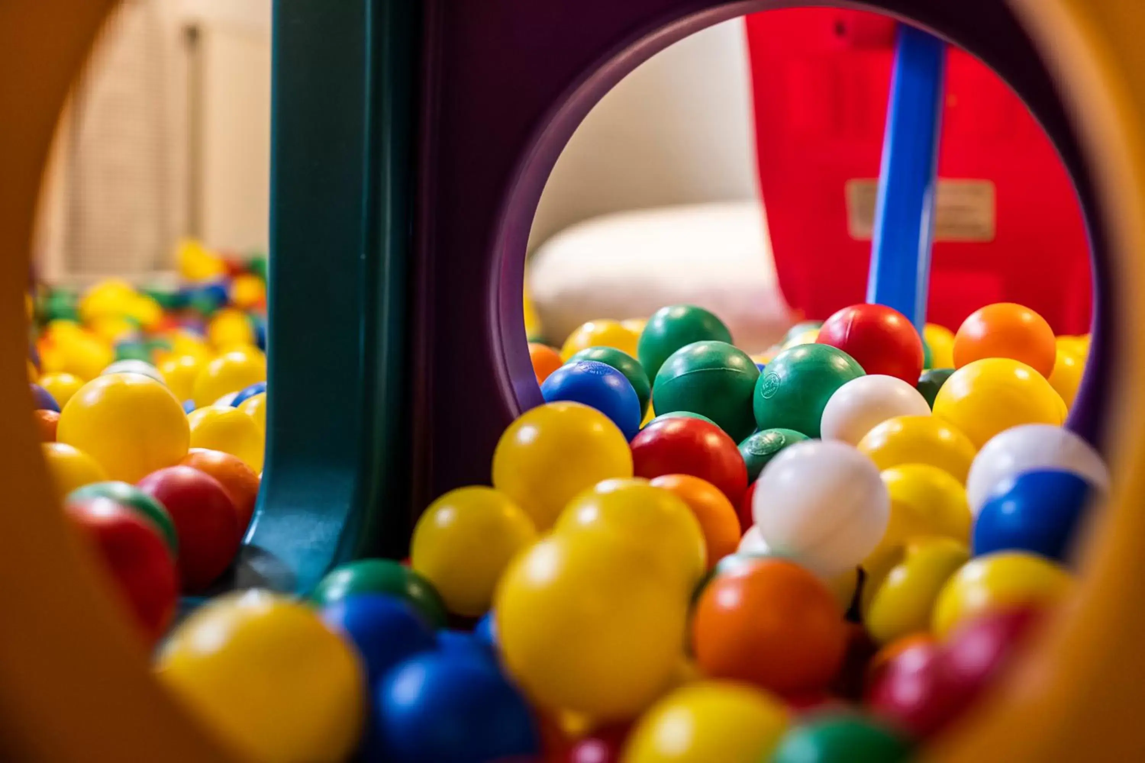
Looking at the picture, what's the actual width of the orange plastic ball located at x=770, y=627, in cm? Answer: That'd be about 6.2 cm.
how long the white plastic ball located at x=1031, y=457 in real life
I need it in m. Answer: Around 0.059 m, longest side.
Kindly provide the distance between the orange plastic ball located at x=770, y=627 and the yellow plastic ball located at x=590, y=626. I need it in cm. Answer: That's roughly 7.5 cm.
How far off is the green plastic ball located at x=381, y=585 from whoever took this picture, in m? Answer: 0.743 m.
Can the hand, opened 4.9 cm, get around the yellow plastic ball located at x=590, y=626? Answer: Nope
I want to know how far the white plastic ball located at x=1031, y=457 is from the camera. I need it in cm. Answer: 78.6 cm, roughly.
